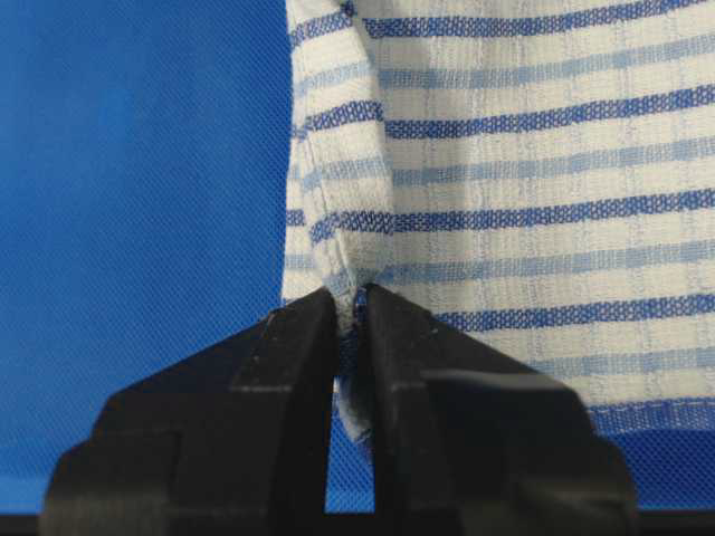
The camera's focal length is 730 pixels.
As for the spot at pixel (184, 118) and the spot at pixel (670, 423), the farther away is the spot at pixel (184, 118).
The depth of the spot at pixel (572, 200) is 20 centimeters.
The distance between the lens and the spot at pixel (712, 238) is 19 centimeters.
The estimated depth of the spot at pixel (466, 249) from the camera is 20 centimeters.
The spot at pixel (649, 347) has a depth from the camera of 19 centimeters.
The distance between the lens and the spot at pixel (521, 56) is 20 centimeters.
